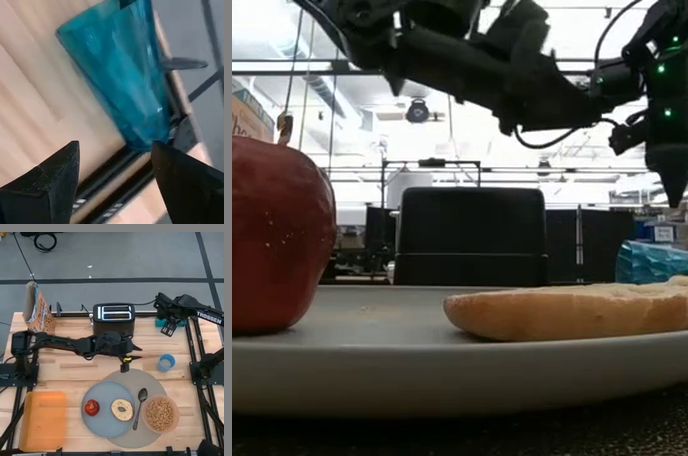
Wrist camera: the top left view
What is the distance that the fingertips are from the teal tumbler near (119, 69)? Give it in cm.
11.0 cm.
